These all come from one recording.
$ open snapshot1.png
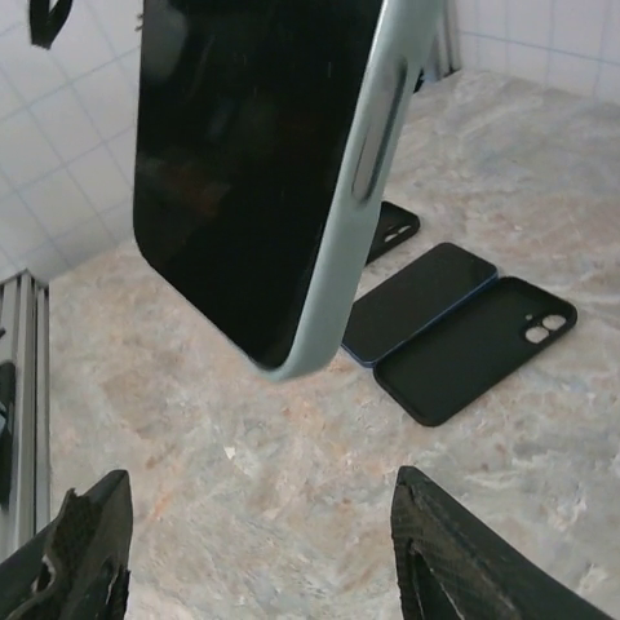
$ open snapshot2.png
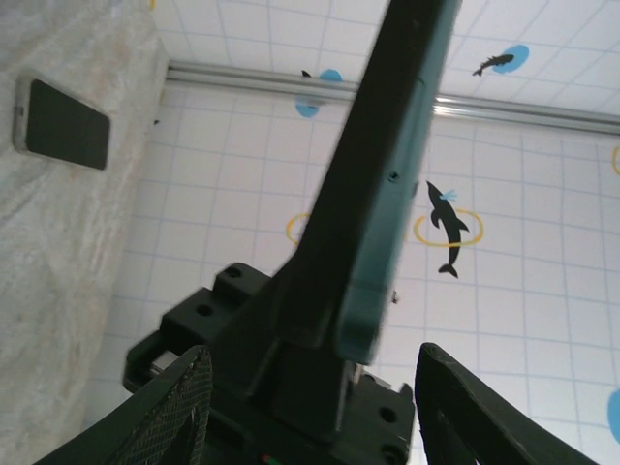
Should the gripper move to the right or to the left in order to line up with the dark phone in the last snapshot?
left
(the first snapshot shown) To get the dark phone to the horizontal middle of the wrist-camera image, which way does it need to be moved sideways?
left
